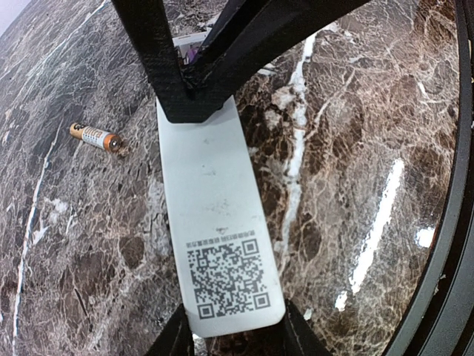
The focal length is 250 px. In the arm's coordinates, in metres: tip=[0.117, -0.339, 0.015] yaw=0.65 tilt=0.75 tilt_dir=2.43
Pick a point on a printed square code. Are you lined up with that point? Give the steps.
Printed square code: pixel (226, 271)
Going straight down, the gripper lands at: (236, 313)
Offset right in the image ≈ -0.001 m
Offset up in the image ≈ 0.018 m
Image right, in the arm's axes = (cos(yaw), sin(yaw)) = (cos(0.65), sin(0.65)) = (0.796, 0.605)
Image up, in the arm's axes = (-sin(yaw), cos(yaw)) = (-0.605, 0.796)
Move = offset right × image right + offset up × image up = -0.001 × (0.796, 0.605) + 0.018 × (-0.605, 0.796) = (-0.012, 0.014) m
New position = tip + move = (0.117, -0.339) + (-0.012, 0.014) = (0.105, -0.325) m
Length of the move = √((-0.012)² + 0.014²) = 0.018 m
Lined up (within 0.02 m)? 0.018 < 0.02, so yes
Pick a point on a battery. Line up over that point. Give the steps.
Battery: pixel (98, 137)
Going straight down, the gripper lands at: (236, 313)
Offset right in the image ≈ -0.079 m
Offset up in the image ≈ 0.088 m
Image right, in the arm's axes = (cos(yaw), sin(yaw)) = (cos(0.65), sin(0.65)) = (0.796, 0.605)
Image up, in the arm's axes = (-sin(yaw), cos(yaw)) = (-0.605, 0.796)
Move = offset right × image right + offset up × image up = -0.079 × (0.796, 0.605) + 0.088 × (-0.605, 0.796) = (-0.116, 0.022) m
New position = tip + move = (0.117, -0.339) + (-0.116, 0.022) = (0.001, -0.317) m
Length of the move = √((-0.116)² + 0.022²) = 0.118 m
Lined up before the move (within 0.02 m)? 0.118 ≥ 0.02, so no
